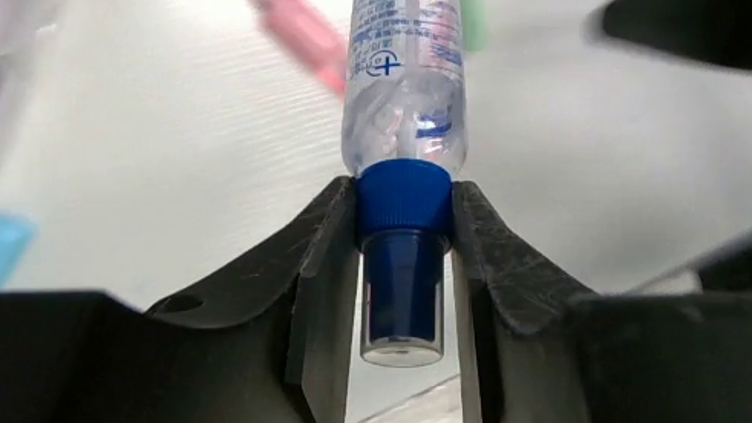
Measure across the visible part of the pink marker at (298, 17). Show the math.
Real span: about 3.0 cm
Edge pixels: (278, 40), (311, 5)
Span in pixels = sqrt((311 - 278)^2 + (40 - 5)^2) = 48 px
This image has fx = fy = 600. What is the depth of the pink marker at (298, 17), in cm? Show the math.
Depth = focal length * real span / span in pixels = 600 * 3.0 / 48 = 37.5 cm
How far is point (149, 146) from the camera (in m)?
0.344
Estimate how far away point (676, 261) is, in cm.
53.3
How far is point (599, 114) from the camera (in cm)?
49.7
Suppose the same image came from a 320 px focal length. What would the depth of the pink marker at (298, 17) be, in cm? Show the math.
Depth = focal length * real span / span in pixels = 320 * 3.0 / 48 = 20.0 cm
